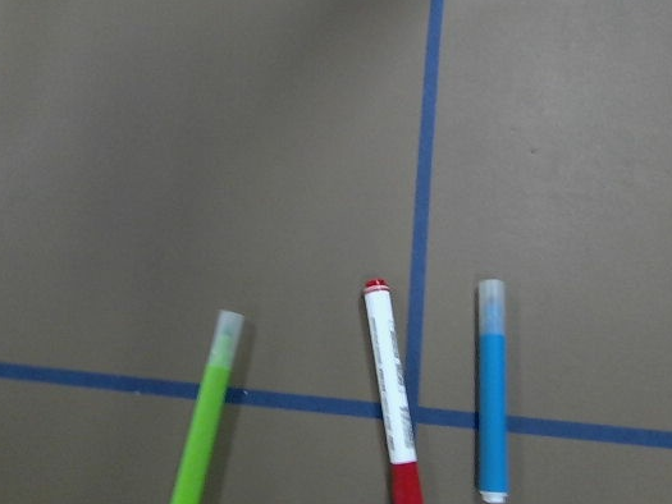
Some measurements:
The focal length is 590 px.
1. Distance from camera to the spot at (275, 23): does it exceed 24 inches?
no
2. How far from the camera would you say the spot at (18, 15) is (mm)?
464 millimetres
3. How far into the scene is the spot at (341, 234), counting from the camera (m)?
0.385 metres
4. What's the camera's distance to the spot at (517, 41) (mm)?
430 millimetres
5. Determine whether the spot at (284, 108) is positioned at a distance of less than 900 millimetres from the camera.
yes
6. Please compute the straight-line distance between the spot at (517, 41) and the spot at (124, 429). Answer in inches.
14.7 inches
